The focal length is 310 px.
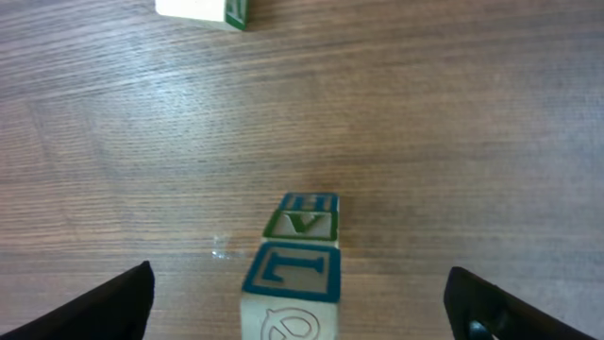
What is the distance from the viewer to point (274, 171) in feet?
0.569

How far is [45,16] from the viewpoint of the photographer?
0.167 m

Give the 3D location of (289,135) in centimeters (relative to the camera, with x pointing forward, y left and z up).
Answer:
(16.7, 0.5, 1.8)

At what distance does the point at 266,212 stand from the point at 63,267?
15.5 centimetres

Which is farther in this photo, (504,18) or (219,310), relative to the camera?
(219,310)

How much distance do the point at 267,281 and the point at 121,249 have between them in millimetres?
154

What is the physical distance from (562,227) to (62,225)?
0.300m

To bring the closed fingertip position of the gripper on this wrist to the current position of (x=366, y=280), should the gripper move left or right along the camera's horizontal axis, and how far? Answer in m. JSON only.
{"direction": "right", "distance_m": 0.041}

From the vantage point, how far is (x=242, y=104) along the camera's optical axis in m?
0.166

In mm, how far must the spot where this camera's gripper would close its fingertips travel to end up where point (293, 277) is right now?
2

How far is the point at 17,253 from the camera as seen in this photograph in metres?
0.213

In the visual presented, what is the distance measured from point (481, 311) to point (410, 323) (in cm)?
13.0

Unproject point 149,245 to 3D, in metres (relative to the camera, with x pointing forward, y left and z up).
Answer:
(0.197, 0.097, -0.049)

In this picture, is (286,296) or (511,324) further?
(286,296)

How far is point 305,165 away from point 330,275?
0.081 metres

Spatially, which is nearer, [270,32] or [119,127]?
[270,32]

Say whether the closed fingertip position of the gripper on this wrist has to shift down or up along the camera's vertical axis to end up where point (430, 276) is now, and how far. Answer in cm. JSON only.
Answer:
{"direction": "down", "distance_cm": 2.8}

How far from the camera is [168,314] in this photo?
0.211 meters

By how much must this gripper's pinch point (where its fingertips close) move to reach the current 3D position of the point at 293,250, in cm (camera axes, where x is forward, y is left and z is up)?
(1.4, 0.2, 0.6)

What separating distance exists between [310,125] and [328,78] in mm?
26

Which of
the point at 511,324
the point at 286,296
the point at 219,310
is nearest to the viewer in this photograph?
the point at 511,324

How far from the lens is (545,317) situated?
0.063m

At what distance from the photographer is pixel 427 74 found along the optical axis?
15.0cm

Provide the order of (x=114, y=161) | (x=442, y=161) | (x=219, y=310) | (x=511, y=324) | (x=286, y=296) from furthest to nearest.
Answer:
(x=219, y=310)
(x=114, y=161)
(x=442, y=161)
(x=286, y=296)
(x=511, y=324)

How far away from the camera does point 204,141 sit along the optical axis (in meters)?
0.174

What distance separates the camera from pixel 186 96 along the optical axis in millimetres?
168

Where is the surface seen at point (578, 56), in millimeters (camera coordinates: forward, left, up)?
(140, -129, 52)
